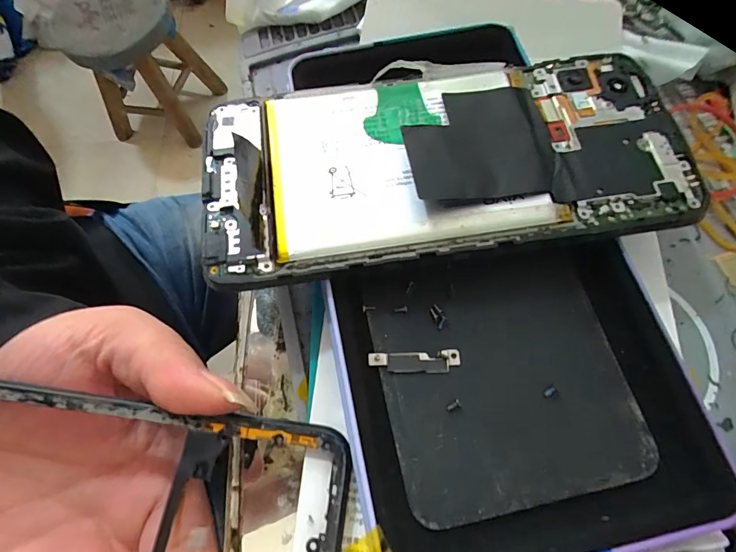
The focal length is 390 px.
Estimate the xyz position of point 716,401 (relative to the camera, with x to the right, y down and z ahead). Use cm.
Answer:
(11.7, 4.2, 13.2)

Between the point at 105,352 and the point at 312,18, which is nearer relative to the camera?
the point at 105,352

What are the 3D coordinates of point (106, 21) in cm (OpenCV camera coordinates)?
(-58.3, -56.7, 87.0)

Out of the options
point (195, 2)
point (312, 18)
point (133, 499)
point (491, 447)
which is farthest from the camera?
point (195, 2)

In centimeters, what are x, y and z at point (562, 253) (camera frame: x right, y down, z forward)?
(6.2, -0.7, 12.5)

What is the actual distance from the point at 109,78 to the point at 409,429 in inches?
45.83

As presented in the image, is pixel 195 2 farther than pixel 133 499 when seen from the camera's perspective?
Yes

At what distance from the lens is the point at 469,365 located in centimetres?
12.1

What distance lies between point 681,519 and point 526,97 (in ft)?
0.448

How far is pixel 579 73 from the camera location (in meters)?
0.147

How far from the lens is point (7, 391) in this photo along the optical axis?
0.396 feet

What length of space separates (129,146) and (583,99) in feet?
4.431

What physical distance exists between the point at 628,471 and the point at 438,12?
231 mm

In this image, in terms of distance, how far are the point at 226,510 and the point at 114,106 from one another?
1.207m

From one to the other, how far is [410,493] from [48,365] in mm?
122

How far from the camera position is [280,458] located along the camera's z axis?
5.13 inches

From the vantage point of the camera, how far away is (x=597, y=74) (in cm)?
14.5

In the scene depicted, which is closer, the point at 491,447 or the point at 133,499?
the point at 491,447

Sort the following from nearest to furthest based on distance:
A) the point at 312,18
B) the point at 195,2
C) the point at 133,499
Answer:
1. the point at 133,499
2. the point at 312,18
3. the point at 195,2

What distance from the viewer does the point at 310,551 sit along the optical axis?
0.107 meters

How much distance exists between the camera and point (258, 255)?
11.8 cm

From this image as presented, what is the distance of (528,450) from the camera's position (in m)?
0.112

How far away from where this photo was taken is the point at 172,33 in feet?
3.101
